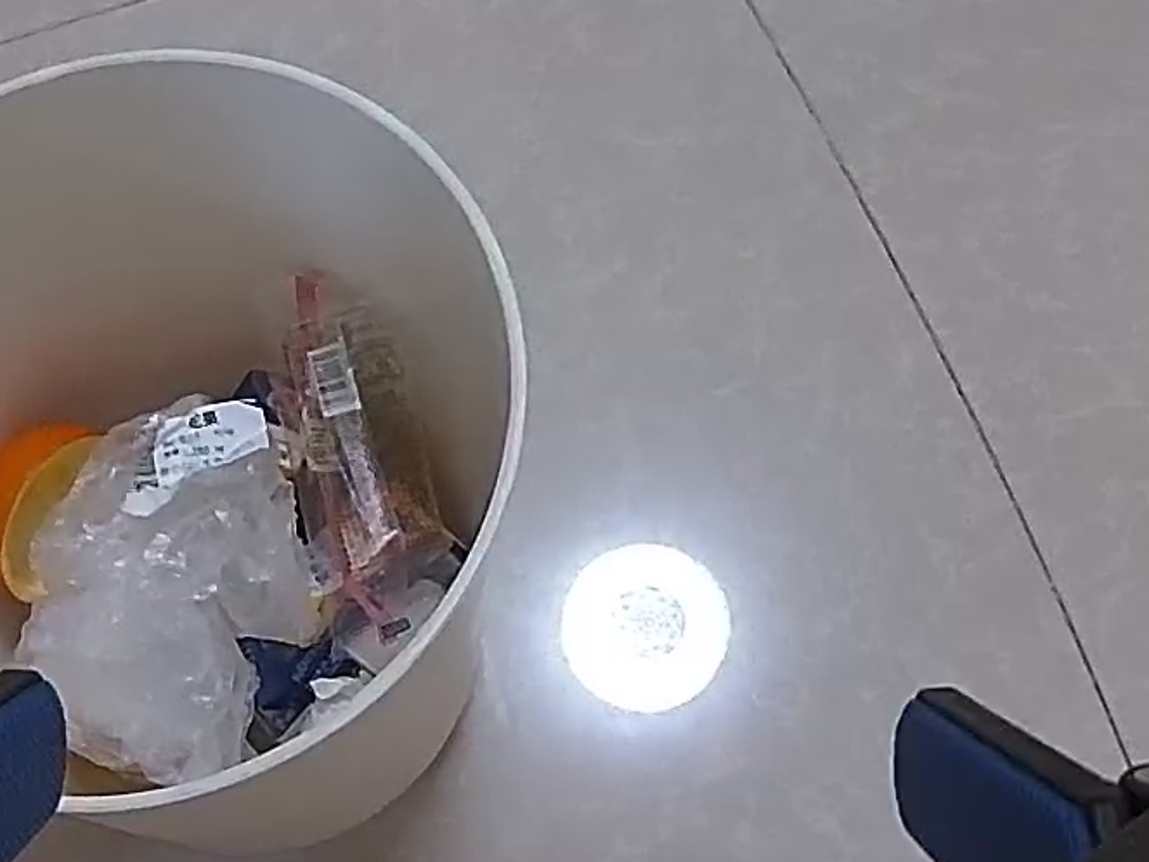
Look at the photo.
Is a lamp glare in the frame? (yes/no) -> Yes.
